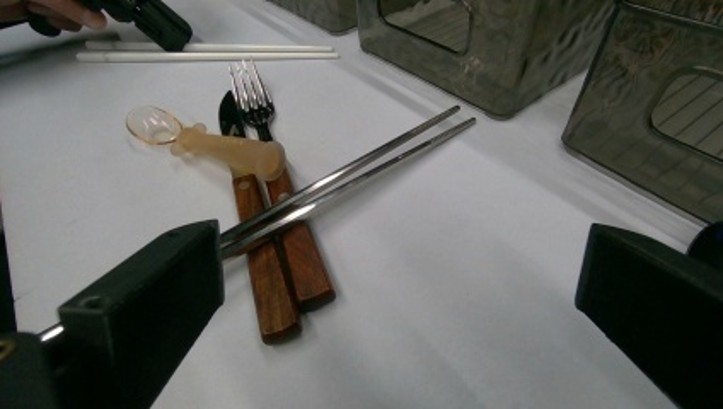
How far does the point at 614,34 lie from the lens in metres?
0.159

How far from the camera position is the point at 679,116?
8.23 inches

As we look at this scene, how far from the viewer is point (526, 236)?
0.559 ft

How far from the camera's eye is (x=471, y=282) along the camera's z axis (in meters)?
0.157

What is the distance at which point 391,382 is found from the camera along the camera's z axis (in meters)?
0.133

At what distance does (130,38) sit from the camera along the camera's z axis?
0.372 m

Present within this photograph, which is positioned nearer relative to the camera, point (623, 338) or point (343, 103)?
point (623, 338)

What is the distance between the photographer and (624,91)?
165 millimetres

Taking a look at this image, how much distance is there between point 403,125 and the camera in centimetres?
23.5

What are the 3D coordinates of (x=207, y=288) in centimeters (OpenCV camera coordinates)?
(-3.3, 1.8, 7.9)

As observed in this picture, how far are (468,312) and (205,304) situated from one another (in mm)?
105

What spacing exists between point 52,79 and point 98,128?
0.120 m

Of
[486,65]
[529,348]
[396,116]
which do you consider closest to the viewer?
[529,348]

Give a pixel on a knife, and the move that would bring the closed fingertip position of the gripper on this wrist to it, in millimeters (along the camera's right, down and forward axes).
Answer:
(229, 116), offset (-98, -66, 139)

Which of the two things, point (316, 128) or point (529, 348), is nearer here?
point (529, 348)

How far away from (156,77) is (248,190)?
193mm

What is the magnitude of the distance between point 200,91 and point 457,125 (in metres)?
0.199

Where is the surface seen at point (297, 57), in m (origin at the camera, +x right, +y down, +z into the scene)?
(-0.053, -0.124, 0.310)
